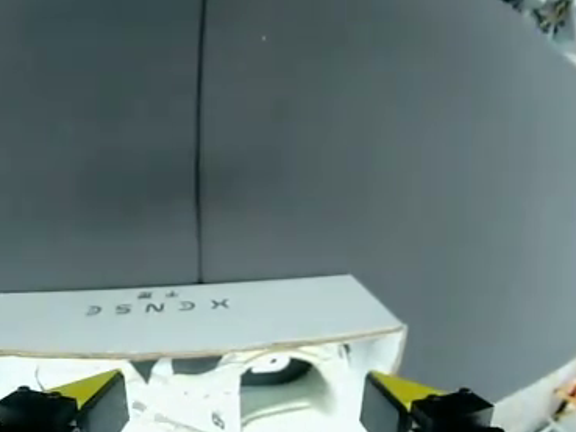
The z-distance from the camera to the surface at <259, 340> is 212 millimeters.
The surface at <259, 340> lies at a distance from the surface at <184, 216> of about 126 millimeters.
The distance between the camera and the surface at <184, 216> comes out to 272 millimeters.
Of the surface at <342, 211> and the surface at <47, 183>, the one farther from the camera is the surface at <342, 211>.
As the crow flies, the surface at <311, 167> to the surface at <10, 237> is 292 millimeters.
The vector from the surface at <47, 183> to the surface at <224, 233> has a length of 167 millimeters.
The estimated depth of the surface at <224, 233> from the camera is 285 millimeters.
